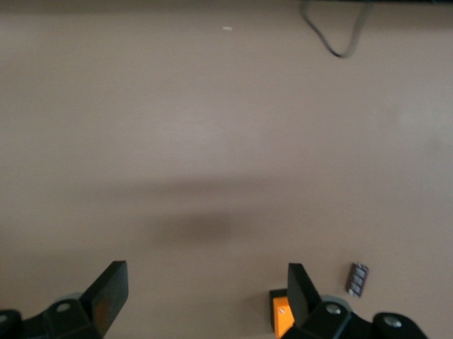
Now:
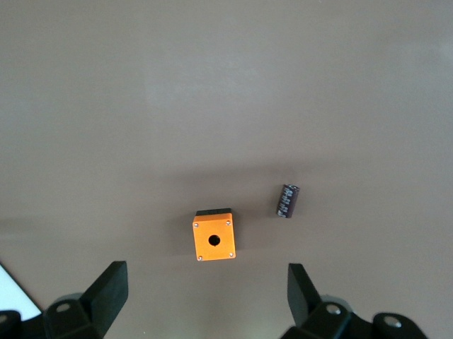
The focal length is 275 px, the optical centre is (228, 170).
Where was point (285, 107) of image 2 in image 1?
[356, 192]
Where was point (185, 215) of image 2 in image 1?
[258, 294]
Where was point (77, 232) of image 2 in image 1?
[144, 315]
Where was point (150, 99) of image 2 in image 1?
[233, 182]
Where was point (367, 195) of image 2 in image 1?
[426, 272]
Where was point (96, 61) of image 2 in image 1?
[184, 145]
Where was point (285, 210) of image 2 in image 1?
[357, 290]
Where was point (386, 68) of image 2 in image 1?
[441, 159]
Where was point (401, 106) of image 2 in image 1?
out of view
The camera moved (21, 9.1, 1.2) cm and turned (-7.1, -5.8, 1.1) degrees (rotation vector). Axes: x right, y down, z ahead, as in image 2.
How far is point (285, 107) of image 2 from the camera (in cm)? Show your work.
In image 1: (356, 192)
Lens distortion: small
Corrected for the turn = (356, 192) rotated by (7.1, 5.8, -1.1) degrees = (392, 155)
Shift in x = 392 - 285 = 107 px
Pixels from centre = 392 - 228 = 164 px
Depth = (focal length * move right - pixels from centre * move ahead) / shift = (275 * 21 - 164 * 1.2) / 107 = (5775 - 196.8) / 107 = 5578.2 / 107 = 52.1 cm
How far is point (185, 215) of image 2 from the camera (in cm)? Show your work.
In image 1: (258, 294)
Lens distortion: small
Corrected for the turn = (258, 294) rotated by (7.1, 5.8, -1.1) degrees = (287, 256)
Shift in x = 287 - 185 = 102 px
Pixels from centre = 287 - 228 = 59 px
Depth = (focal length * move right - pixels from centre * move ahead) / shift = (275 * 21 - 59 * 1.2) / 102 = (5775 - 70.8) / 102 = 5704.2 / 102 = 55.9 cm
